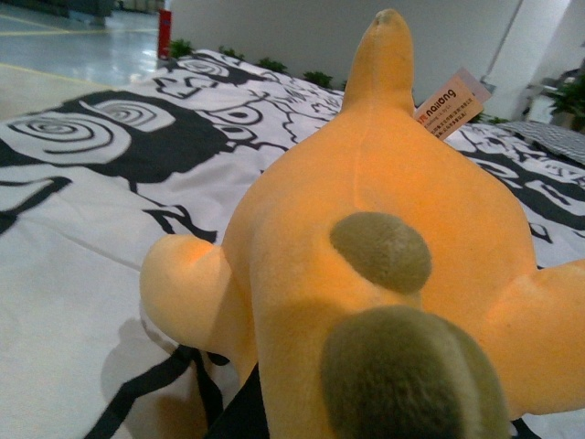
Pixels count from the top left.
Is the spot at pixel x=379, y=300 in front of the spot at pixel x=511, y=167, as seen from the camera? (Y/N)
Y.

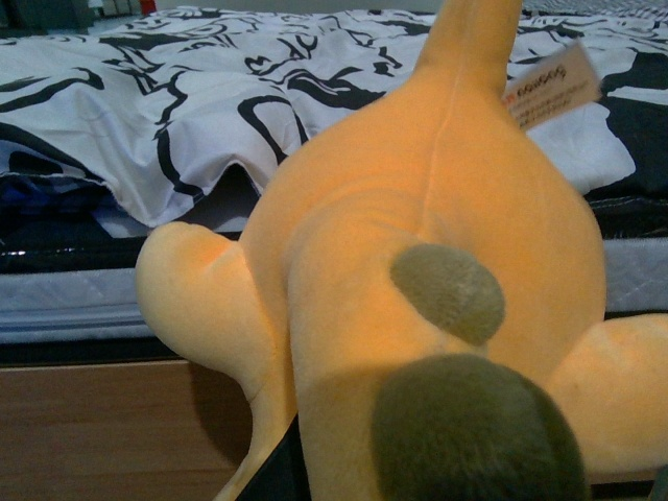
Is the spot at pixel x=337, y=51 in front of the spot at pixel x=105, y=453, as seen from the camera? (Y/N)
N.

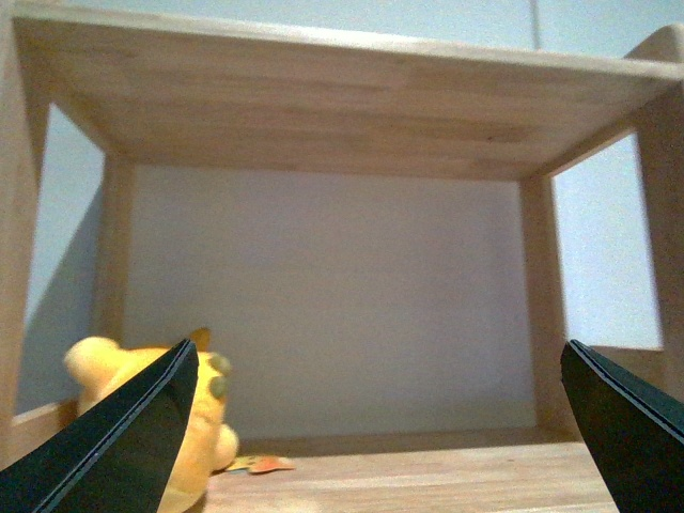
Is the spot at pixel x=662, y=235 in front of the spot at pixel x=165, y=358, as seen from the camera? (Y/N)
N.

